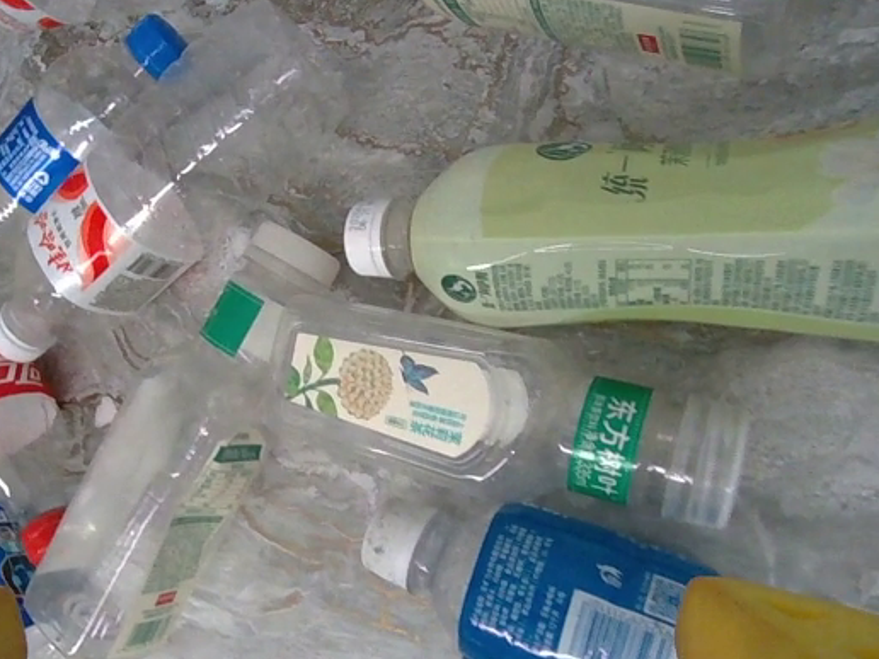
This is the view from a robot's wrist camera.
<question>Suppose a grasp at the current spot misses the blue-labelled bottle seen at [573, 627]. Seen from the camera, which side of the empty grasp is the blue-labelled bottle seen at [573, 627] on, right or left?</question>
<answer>right</answer>
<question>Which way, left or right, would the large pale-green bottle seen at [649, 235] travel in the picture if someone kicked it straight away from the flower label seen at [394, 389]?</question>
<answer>right</answer>
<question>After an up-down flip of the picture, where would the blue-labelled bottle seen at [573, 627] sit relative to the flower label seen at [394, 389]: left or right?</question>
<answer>right</answer>
